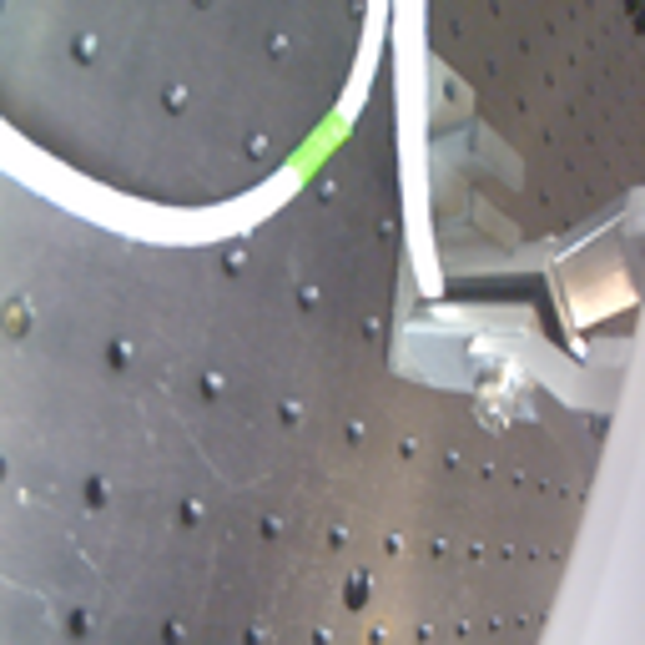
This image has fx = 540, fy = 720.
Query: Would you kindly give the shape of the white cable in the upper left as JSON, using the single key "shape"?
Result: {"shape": "curved"}
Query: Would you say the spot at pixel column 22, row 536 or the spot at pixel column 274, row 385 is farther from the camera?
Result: The spot at pixel column 274, row 385.
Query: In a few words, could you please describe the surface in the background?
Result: A scratched, dark grey surface with rows of holes
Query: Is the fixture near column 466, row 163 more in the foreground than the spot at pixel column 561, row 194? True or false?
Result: True.
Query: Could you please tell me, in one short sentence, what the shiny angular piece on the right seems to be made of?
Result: It seems to be made of metal.
